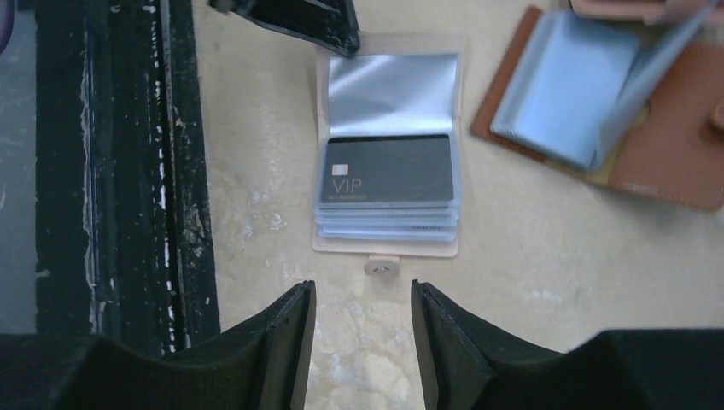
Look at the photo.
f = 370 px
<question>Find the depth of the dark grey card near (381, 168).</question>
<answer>It's 10.0 in away.</answer>
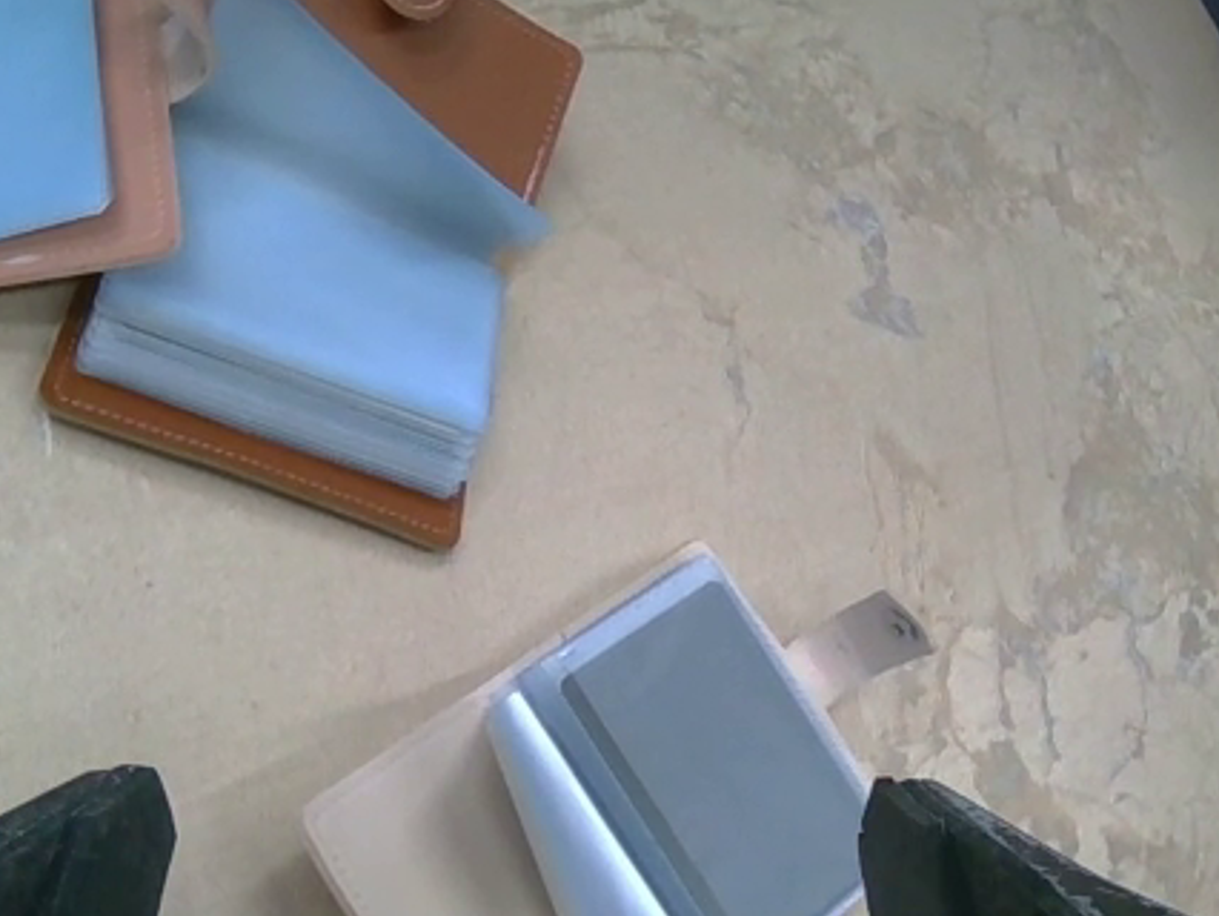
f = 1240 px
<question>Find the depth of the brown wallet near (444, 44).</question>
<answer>It's 13.1 in away.</answer>
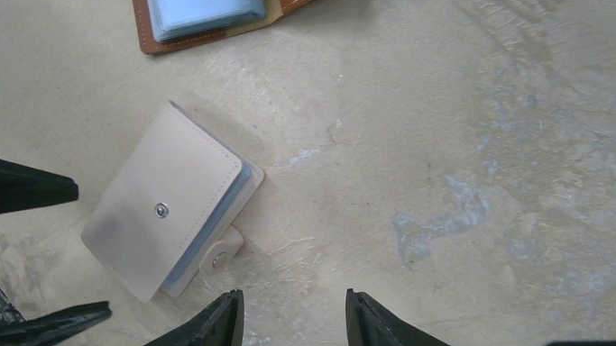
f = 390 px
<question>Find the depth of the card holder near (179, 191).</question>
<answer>It's 9.2 in away.</answer>
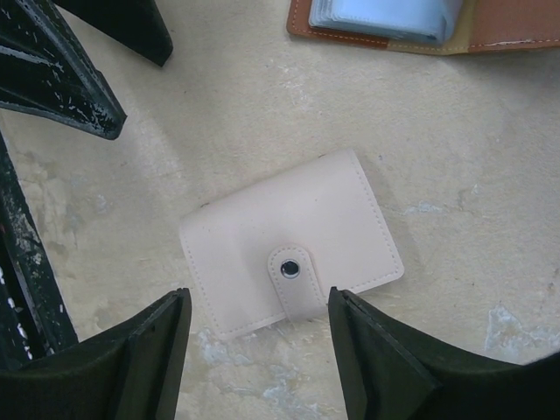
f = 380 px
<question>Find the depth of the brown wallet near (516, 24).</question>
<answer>It's 7.0 in away.</answer>
